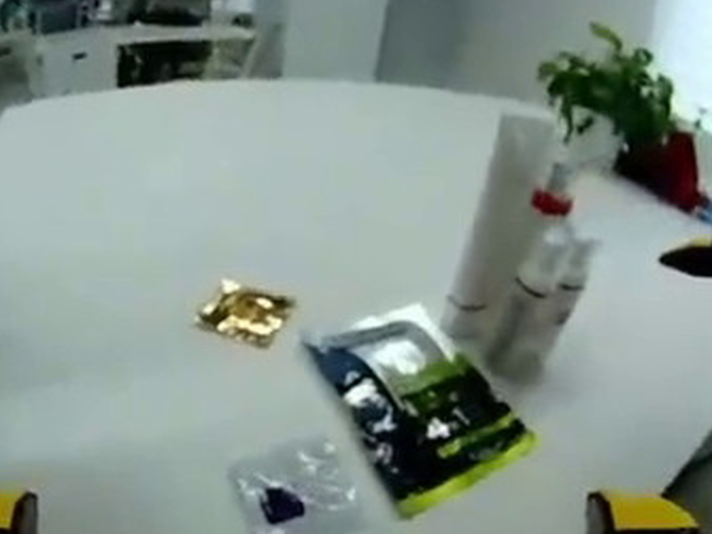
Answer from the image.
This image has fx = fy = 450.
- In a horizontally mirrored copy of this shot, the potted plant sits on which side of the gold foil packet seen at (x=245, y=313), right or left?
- left
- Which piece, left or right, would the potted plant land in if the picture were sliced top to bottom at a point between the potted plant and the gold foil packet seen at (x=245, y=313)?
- right
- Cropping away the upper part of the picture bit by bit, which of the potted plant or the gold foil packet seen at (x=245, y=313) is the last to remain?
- the gold foil packet
